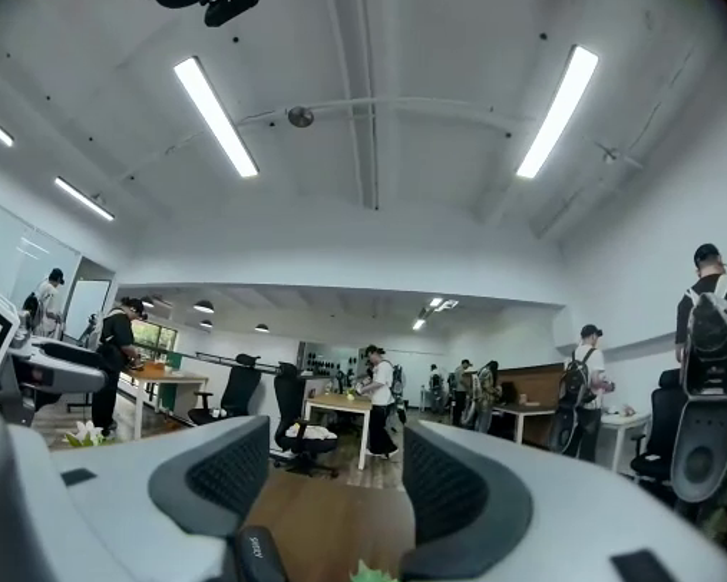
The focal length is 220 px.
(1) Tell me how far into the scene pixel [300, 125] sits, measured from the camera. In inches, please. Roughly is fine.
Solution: Around 56 in.
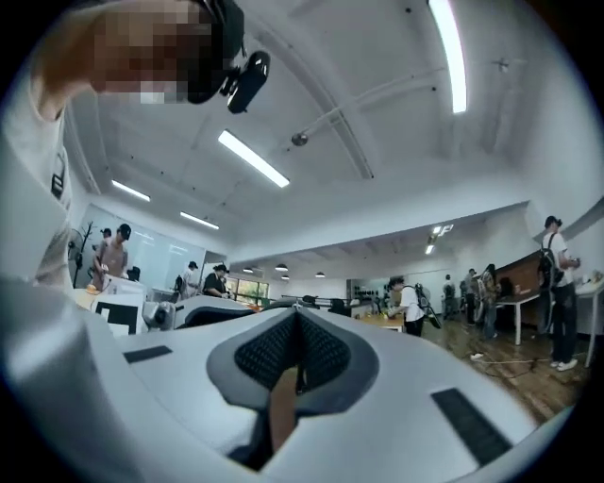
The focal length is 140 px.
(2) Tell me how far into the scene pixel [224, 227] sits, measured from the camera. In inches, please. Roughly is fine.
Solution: Around 210 in.
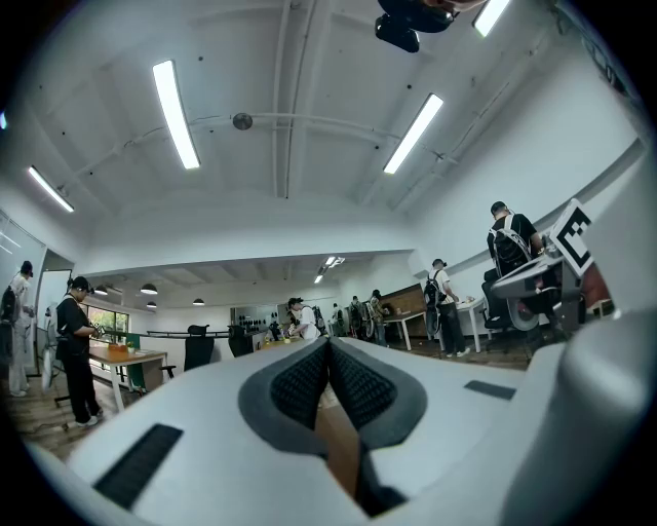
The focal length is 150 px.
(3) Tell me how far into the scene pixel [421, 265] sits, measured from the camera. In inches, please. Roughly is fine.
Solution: Around 121 in.
